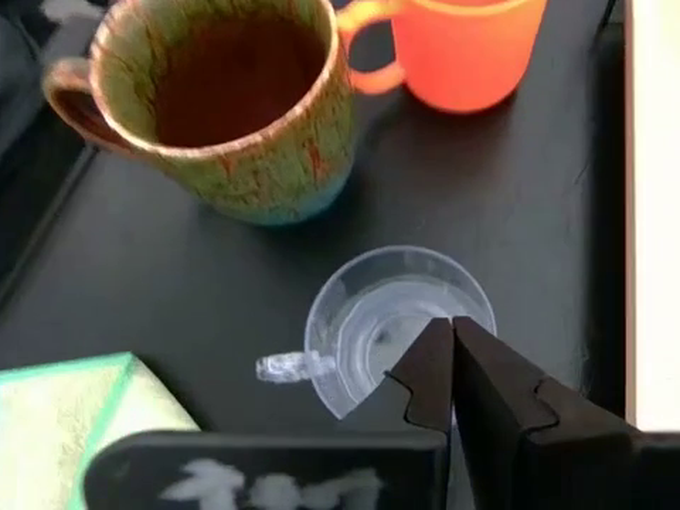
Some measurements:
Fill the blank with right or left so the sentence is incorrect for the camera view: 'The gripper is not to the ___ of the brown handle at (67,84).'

Right

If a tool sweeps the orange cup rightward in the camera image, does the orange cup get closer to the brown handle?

No

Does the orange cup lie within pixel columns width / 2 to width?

Yes

